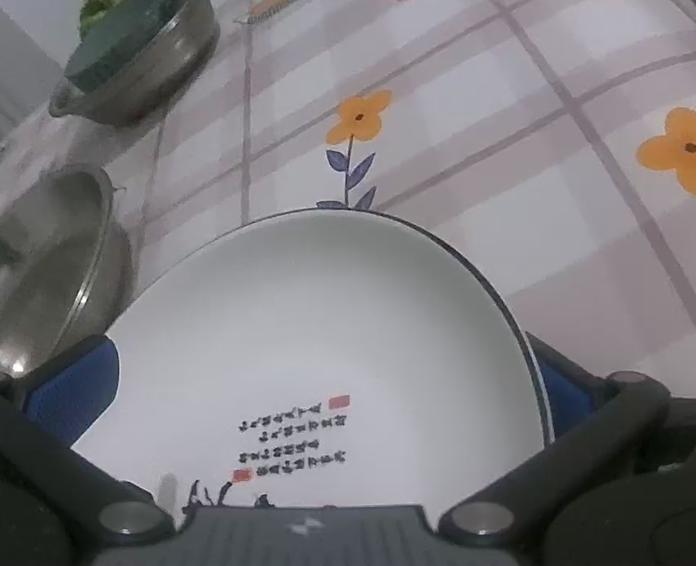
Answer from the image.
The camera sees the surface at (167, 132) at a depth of thirty-seven centimetres.
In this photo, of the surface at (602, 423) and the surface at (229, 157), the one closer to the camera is the surface at (602, 423).
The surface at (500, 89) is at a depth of twenty-two centimetres.
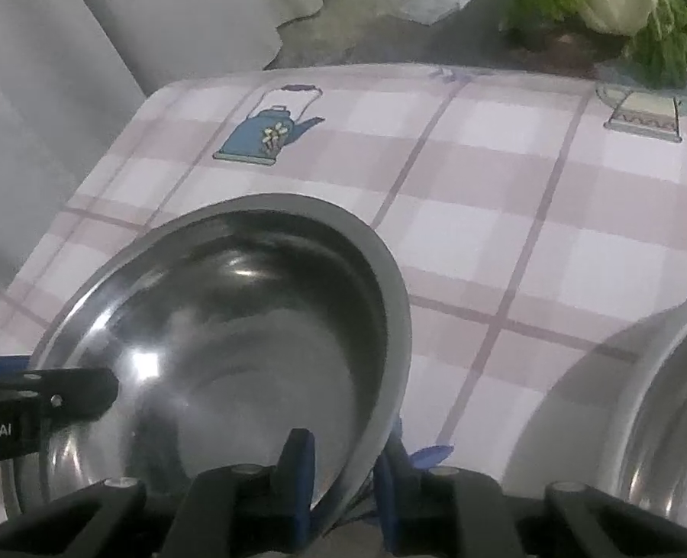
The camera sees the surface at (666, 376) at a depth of thirteen centimetres.
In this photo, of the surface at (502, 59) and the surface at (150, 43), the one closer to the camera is the surface at (502, 59).
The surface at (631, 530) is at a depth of seven centimetres.
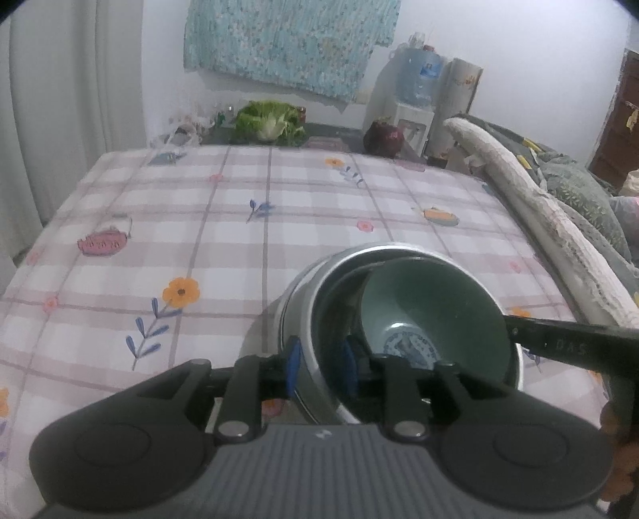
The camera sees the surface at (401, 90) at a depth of one hundred sixty-one centimetres.
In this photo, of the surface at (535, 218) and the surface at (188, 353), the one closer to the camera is the surface at (188, 353).
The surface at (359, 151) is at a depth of sixty-eight centimetres.
